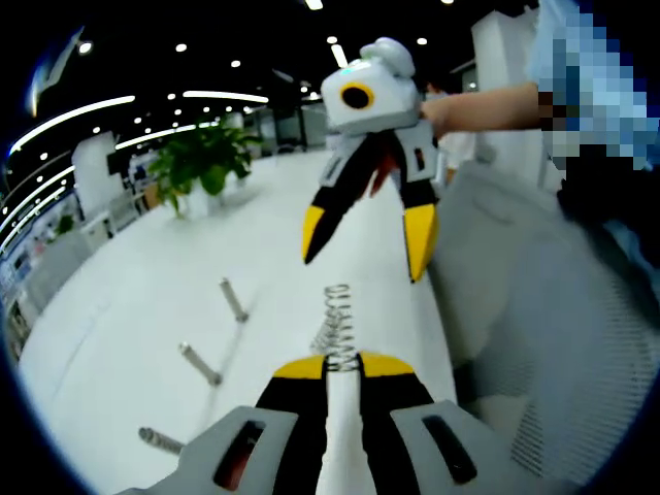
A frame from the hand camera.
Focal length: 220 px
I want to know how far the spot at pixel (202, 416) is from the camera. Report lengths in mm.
127 mm
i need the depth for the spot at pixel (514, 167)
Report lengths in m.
1.280 m
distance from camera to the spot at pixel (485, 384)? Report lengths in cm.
14.2 cm
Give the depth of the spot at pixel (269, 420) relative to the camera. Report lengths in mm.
49 mm
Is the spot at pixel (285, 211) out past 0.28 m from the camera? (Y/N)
Y
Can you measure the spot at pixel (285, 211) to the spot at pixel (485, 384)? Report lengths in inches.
19.8 in
